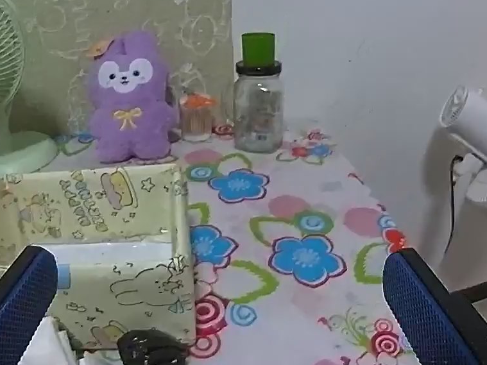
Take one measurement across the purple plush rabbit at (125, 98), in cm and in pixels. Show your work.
Real size ≈ 11.8 cm
Edges: (94, 106), (165, 90)
Size in the image = sqrt((165 - 94)^2 + (106 - 90)^2) = 73 px
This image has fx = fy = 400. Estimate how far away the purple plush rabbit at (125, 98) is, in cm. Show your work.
Distance = focal length * real size / size in the image = 400 * 11.8 / 73 = 64.7 cm
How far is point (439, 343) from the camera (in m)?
0.071
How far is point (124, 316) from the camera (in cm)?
27.0
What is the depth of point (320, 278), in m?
0.364
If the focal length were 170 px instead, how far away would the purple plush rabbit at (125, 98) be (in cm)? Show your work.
Distance = focal length * real size / size in the image = 170 * 11.8 / 73 = 27.5 cm
